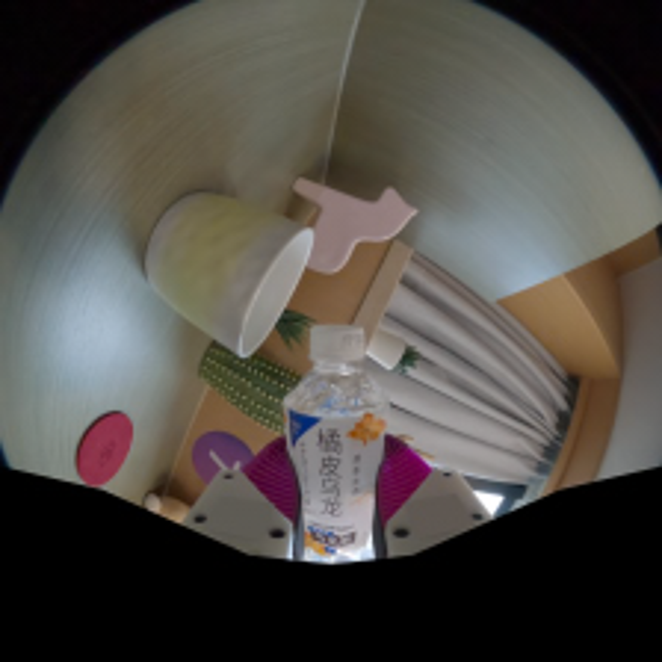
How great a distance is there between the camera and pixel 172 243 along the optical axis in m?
0.12

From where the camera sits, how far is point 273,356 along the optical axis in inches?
15.85

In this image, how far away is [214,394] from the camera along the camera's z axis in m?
0.38

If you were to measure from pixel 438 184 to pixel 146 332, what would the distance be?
37.7cm

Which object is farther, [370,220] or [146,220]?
[370,220]

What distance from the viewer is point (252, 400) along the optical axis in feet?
1.00

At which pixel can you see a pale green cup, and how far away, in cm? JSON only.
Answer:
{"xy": [229, 261], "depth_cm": 11.7}

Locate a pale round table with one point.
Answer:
(149, 134)

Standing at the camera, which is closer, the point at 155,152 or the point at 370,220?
the point at 155,152

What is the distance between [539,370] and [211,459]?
44.65 inches

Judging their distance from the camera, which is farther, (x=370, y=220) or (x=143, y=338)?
(x=370, y=220)

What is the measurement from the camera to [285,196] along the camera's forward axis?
0.963ft

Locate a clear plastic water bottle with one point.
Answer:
(341,444)

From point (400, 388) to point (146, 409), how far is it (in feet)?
2.11

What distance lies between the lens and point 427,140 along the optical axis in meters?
0.23

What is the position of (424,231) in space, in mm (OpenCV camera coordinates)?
(158, -168, 402)

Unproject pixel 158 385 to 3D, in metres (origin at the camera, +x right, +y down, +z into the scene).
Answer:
(-0.173, 0.055, 0.210)

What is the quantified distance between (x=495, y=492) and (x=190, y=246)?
1510mm

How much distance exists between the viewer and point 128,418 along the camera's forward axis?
0.541ft

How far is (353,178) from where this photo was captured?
0.37m
